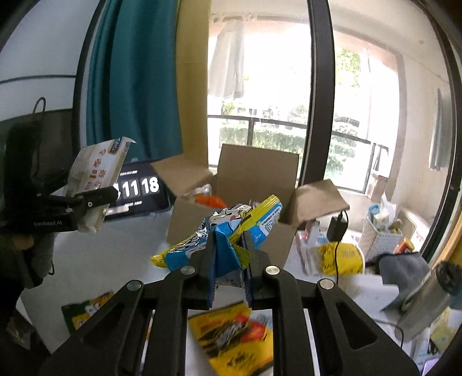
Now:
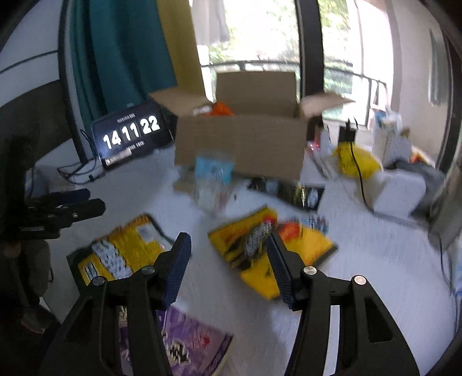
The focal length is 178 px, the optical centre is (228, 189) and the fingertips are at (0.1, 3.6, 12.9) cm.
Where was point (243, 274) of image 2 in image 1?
[211, 360]
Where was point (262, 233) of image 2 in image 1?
[232, 330]
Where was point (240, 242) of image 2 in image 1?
[213, 333]
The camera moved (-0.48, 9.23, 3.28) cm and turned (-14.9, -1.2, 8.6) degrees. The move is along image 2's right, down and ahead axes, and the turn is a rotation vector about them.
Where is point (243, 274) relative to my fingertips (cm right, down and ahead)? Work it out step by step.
Match in image 1: (211, 360)
Lens distortion: too large to triangulate
Estimated depth ≈ 18.4 cm
Right of the camera ≈ 1.7 cm
Down from the camera ≈ 9.6 cm
Offset = (right, down, depth) - fingertips = (1.7, 9.6, 18.4) - (0.1, 3.6, 12.9) = (1.6, 6.0, 5.5) cm
Between the fingers? no
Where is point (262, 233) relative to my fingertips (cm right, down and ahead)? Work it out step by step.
Match in image 1: (232, 330)
Lens distortion: too large to triangulate
Estimated depth ≈ 21.1 cm
Right of the camera ≈ 4.1 cm
Down from the camera ≈ 5.4 cm
Offset = (right, down, depth) - fingertips = (4.1, 5.4, 21.1) - (0.1, 3.6, 12.9) = (4.0, 1.8, 8.2) cm
Between the fingers? no
